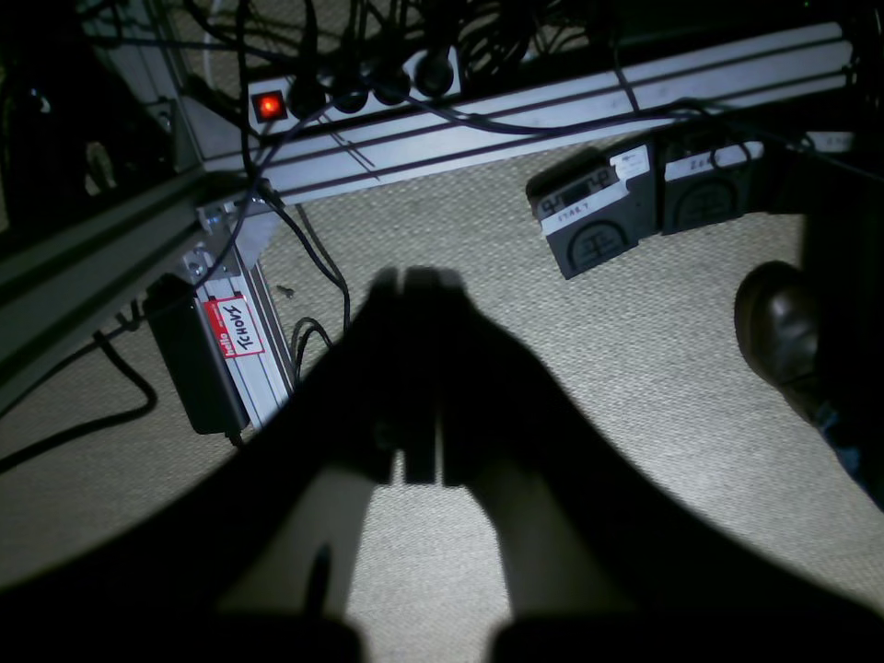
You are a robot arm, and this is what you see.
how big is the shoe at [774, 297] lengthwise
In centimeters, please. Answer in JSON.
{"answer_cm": 18.8}
